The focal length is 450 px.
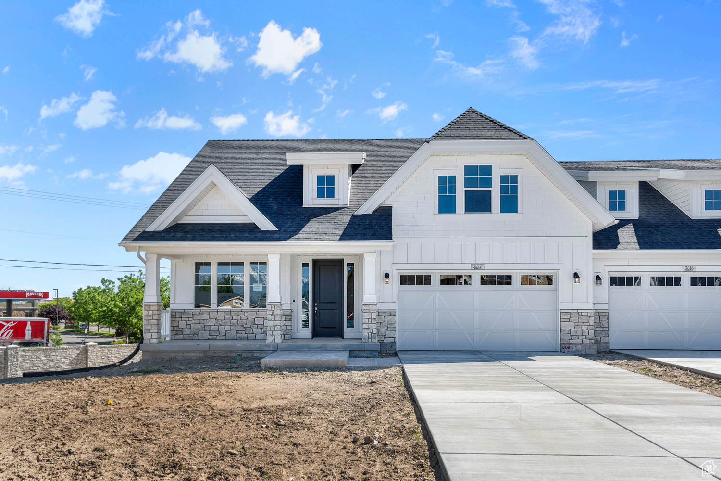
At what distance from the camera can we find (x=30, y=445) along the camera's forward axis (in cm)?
514

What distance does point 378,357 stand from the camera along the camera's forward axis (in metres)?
11.0

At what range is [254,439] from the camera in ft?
16.9

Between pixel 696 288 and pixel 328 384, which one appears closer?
pixel 328 384

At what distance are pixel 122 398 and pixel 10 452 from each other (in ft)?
7.86

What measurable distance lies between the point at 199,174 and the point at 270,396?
30.5 ft

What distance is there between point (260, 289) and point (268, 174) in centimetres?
388

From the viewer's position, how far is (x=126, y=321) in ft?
92.3

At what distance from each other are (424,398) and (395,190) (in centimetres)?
662

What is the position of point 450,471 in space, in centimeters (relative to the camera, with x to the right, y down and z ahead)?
(81, 208, 403)

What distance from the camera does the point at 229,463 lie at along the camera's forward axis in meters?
4.48

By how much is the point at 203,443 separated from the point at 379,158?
451 inches

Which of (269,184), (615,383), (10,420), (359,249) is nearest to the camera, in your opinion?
(10,420)

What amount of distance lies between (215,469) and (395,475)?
1746mm

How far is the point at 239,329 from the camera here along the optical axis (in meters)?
12.6

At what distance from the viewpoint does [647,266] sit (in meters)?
12.3

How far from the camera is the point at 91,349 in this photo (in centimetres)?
1745

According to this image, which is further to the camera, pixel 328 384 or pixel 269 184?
pixel 269 184

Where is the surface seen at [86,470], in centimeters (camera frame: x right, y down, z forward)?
(-269, 226, 439)

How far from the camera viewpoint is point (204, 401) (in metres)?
6.93

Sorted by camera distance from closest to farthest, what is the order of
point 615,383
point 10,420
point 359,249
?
point 10,420, point 615,383, point 359,249

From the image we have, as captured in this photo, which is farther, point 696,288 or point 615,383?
point 696,288

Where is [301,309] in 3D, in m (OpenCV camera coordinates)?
(-1.69, 1.97, 12.76)
